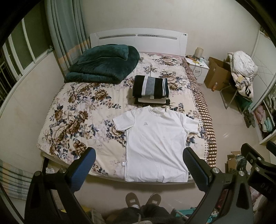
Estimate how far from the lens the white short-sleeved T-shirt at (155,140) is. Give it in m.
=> about 0.730 meters
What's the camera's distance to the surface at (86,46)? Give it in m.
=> about 1.633 meters
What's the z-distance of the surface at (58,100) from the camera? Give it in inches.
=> about 38.3 inches
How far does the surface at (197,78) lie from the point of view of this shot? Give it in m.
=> about 1.686 meters
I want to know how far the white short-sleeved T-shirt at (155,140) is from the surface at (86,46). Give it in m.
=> about 2.162 meters
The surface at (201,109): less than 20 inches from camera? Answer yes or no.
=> no
